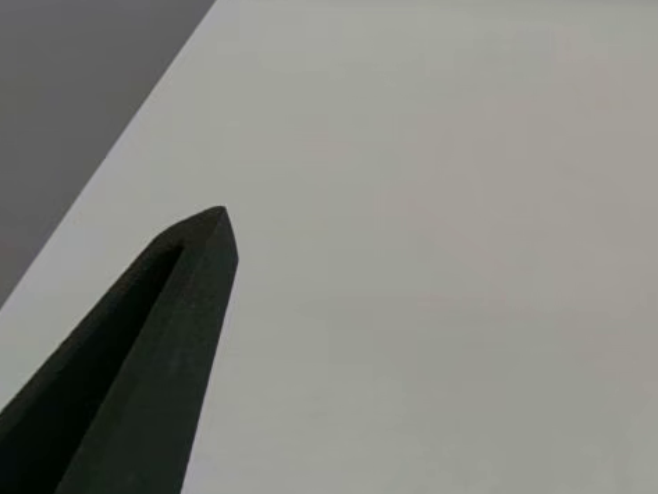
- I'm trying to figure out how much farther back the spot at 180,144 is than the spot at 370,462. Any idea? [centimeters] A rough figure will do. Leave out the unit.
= 18
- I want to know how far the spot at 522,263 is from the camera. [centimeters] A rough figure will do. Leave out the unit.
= 43
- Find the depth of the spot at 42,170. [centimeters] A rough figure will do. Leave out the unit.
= 90
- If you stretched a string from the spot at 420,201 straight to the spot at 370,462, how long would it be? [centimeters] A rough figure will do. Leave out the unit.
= 17
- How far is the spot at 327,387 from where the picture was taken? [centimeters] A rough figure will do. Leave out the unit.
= 38
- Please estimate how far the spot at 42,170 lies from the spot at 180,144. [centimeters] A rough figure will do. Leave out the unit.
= 41
